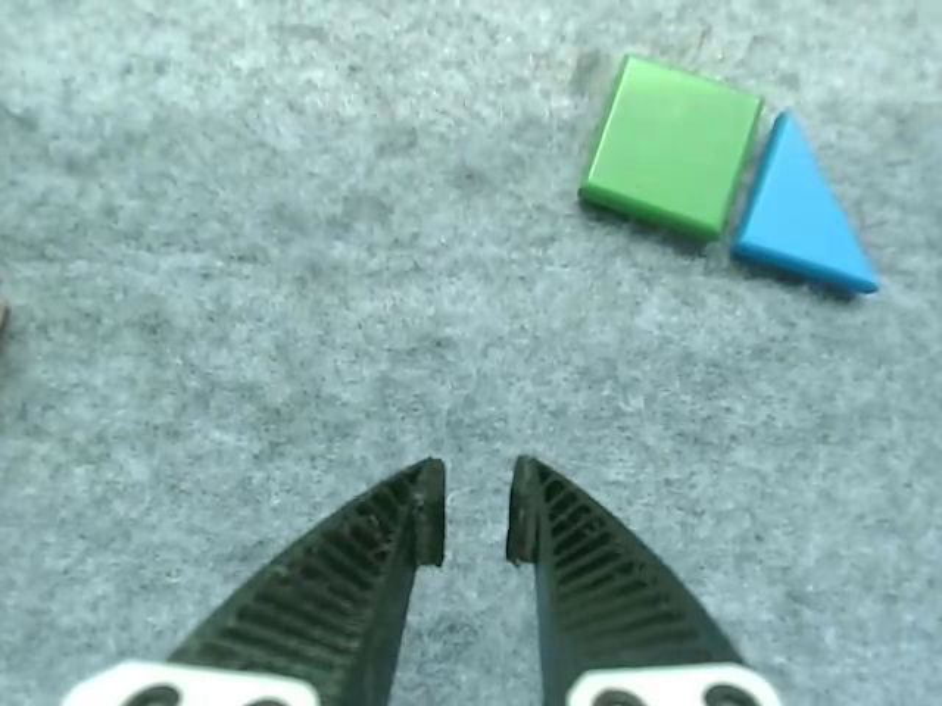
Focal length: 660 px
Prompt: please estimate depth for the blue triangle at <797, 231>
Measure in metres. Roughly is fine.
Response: 0.16m, roughly.

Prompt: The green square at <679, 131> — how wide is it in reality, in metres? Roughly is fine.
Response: The green square at <679, 131>: about 0.03m.

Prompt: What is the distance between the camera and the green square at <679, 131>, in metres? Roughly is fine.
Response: Its depth is about 0.16m.

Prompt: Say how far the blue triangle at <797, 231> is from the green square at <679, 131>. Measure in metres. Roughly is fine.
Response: That's roughly 0.04m.

